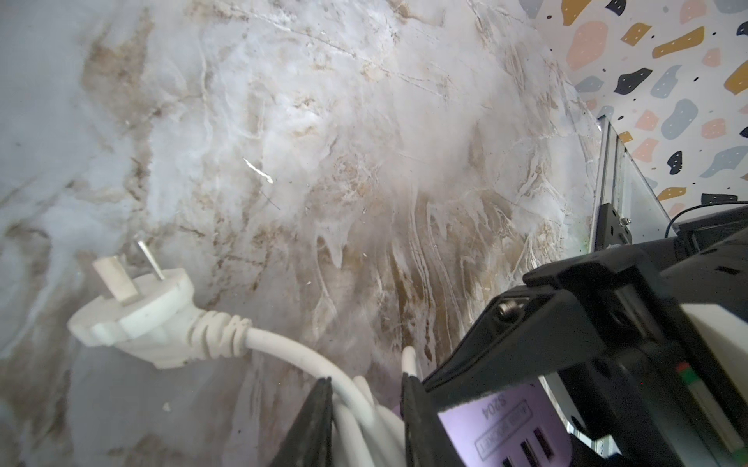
How far apart are the fingertips and the plug seen at [144, 316] (cm)?
Answer: 7.8 cm
Along the gripper's own up/down axis, how far is the lilac power strip seen at [505, 430] from the gripper's pointing line (cm)?
Answer: 2.6 cm down
Left or right: where is the lilac power strip seen at [505, 430] relative to the jaws?
Answer: right
